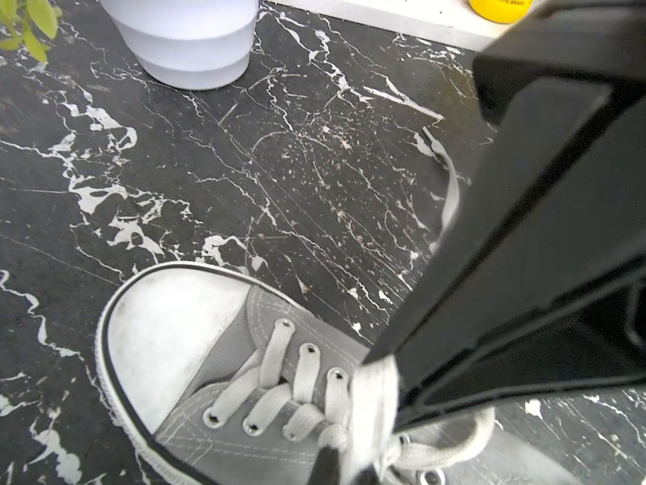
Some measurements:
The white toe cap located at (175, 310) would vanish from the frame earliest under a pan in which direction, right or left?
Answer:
right
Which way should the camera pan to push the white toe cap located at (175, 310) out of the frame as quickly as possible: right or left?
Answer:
right
